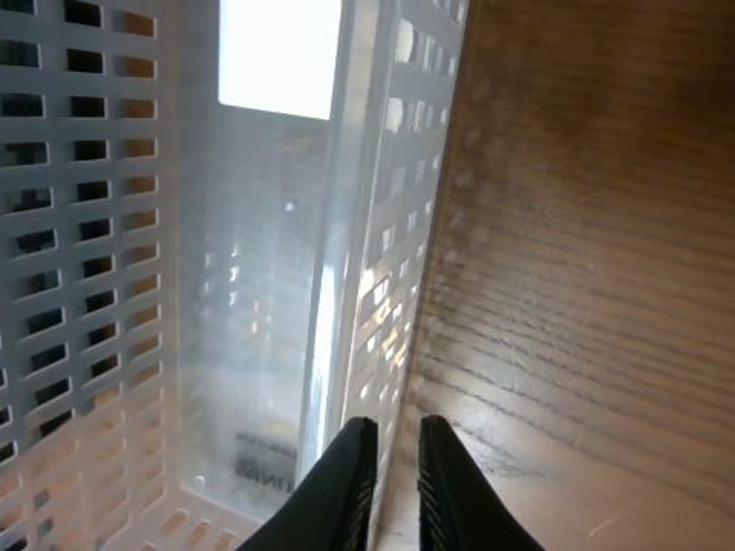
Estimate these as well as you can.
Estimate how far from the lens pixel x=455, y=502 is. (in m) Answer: Approximately 0.061 m.
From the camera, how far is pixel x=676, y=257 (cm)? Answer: It's 14.2 cm away.
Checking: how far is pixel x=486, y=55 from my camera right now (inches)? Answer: Roughly 5.8 in from the viewpoint.
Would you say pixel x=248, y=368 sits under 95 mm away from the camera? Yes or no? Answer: No
